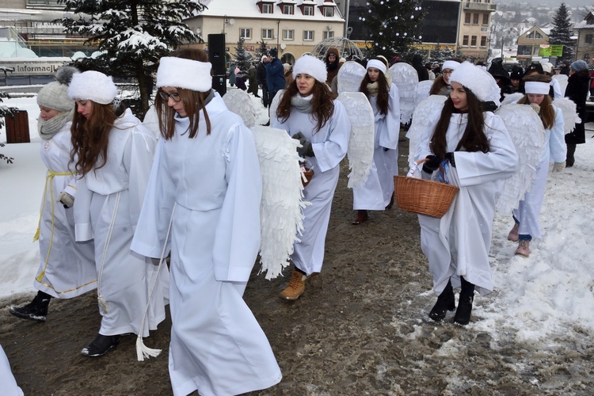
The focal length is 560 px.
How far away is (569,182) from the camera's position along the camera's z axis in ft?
31.2

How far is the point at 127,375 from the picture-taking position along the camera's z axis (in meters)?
3.61

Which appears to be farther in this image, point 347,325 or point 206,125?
point 347,325

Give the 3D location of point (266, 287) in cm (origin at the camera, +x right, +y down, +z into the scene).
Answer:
(-28, 83, 517)

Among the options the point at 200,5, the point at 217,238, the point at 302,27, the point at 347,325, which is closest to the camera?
the point at 217,238

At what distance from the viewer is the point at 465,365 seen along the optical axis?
3.67m

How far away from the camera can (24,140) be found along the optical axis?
1282 centimetres

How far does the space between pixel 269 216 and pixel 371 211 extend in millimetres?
4544

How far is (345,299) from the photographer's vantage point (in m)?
4.83

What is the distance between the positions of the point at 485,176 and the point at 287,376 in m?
1.92

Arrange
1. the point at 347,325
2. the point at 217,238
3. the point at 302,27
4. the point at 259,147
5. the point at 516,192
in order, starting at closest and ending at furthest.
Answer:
1. the point at 217,238
2. the point at 259,147
3. the point at 347,325
4. the point at 516,192
5. the point at 302,27

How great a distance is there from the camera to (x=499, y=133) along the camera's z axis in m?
3.97

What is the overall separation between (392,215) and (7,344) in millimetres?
4921

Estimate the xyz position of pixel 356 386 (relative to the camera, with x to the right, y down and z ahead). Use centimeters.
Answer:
(37, 117, 345)

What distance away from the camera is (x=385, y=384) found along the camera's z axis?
347 cm

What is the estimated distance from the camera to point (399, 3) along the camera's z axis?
2052 centimetres

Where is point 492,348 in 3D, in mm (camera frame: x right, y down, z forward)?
(1369, 1052, 3902)

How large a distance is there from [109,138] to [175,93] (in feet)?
3.46

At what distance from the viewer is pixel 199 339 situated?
9.75 feet

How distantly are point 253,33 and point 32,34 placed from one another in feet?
107

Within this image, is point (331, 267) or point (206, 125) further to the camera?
point (331, 267)

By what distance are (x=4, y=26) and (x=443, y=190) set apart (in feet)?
95.0

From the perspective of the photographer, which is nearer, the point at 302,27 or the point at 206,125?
the point at 206,125
